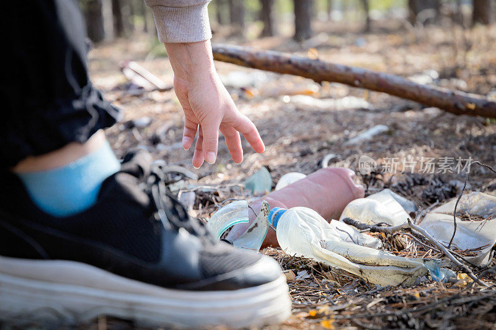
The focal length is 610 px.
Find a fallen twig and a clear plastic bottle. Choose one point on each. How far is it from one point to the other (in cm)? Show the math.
Fallen twig: at (446, 252), depth: about 70.9 cm
Clear plastic bottle: at (347, 249), depth: about 75.7 cm
Gap across the image: about 10.8 cm
Depth gap = 75.7 - 70.9 = 4.8 cm
Distance = sqrt(gap across the image^2 + depth gap^2) = sqrt(10.8^2 + 4.8^2) = 11.8 cm
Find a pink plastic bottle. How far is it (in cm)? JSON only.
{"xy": [309, 196], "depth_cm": 91.3}
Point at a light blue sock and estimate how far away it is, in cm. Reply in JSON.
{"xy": [71, 183], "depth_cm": 61.2}
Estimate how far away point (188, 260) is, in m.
0.605
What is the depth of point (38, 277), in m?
0.589
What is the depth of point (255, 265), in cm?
61.7
